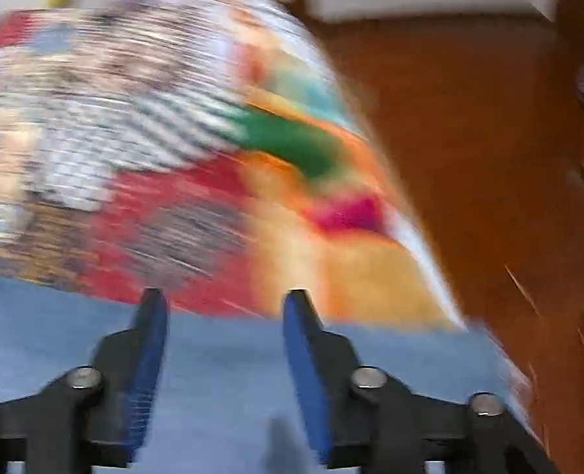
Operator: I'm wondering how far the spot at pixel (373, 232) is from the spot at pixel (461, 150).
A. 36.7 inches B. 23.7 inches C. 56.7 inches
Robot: A. 36.7 inches
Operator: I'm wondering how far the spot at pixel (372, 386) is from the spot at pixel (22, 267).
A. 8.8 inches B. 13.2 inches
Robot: B. 13.2 inches
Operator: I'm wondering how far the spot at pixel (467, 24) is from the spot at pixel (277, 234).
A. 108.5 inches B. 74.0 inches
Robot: B. 74.0 inches
